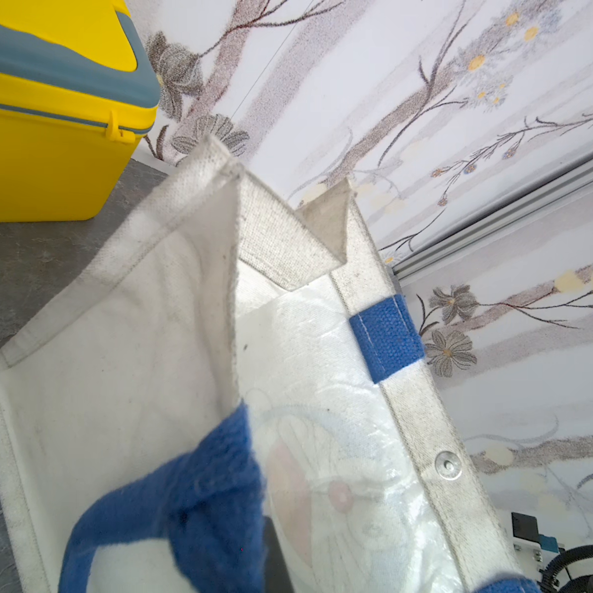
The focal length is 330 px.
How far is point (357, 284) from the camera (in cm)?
20.5
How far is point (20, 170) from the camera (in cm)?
22.1
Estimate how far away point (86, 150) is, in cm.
22.9
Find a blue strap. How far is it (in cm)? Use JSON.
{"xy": [385, 332], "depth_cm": 20.6}
